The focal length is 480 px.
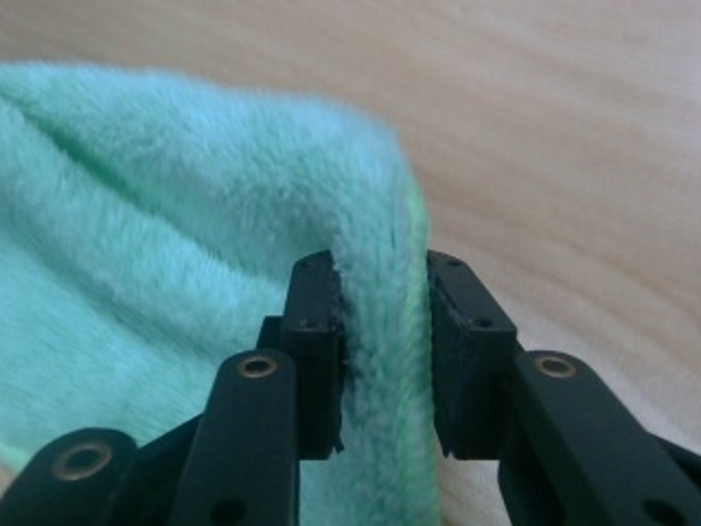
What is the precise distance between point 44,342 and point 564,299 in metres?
0.17

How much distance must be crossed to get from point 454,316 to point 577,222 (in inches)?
3.65

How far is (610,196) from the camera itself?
6.06 inches

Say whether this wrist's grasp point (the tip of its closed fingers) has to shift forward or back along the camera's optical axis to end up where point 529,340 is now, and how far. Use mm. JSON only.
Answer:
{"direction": "forward", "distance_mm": 21}

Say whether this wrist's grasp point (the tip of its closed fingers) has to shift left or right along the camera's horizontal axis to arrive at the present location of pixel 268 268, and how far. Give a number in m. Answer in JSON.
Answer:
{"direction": "left", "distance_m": 0.031}

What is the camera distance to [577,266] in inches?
5.64

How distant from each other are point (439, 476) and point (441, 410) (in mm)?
44

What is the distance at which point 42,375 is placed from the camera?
0.15 m

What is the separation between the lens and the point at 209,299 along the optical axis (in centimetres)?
14.6

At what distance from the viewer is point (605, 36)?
192mm

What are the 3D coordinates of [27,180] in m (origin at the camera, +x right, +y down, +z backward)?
(-0.114, -0.029, -0.164)

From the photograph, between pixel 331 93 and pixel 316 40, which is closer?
pixel 331 93

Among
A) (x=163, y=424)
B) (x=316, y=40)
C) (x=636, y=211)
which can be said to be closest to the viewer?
(x=163, y=424)

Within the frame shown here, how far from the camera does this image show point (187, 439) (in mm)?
64

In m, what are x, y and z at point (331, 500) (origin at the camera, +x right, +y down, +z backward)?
(-0.004, 0.049, -0.097)

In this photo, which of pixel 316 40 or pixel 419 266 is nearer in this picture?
pixel 419 266

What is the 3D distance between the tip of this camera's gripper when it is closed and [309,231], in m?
0.02

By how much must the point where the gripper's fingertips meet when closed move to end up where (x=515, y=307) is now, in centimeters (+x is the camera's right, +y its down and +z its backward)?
(4.2, 0.7, -2.7)

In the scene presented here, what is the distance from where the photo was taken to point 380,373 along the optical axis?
8.8 cm

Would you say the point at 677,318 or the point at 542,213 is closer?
the point at 677,318

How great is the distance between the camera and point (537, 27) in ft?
0.66

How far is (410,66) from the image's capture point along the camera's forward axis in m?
0.20

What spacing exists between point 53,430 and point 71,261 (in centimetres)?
6.0

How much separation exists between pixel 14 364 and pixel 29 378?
0.01 m

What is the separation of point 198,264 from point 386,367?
0.09m

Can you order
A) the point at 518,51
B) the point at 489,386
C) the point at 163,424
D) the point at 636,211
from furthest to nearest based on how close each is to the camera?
1. the point at 518,51
2. the point at 636,211
3. the point at 163,424
4. the point at 489,386

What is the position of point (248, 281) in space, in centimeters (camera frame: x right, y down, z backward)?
(-3.2, 0.6, -14.9)
